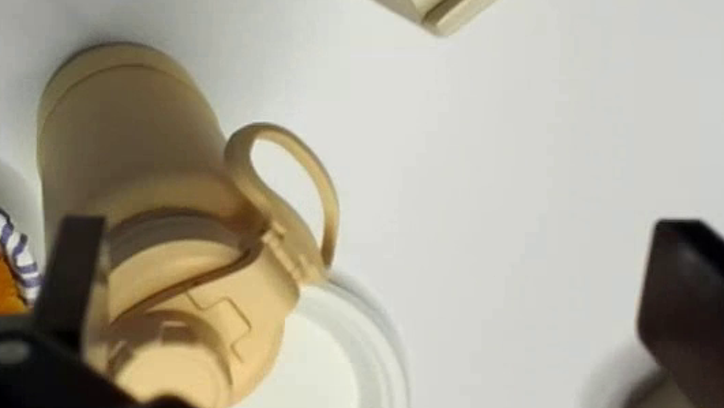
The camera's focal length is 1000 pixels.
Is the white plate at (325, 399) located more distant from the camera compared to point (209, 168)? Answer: Yes
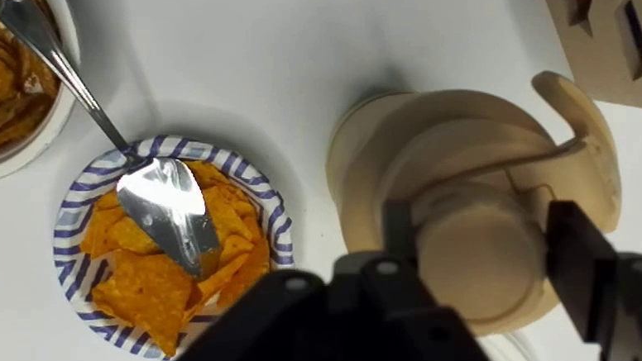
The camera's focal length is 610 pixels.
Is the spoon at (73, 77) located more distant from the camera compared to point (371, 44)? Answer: No
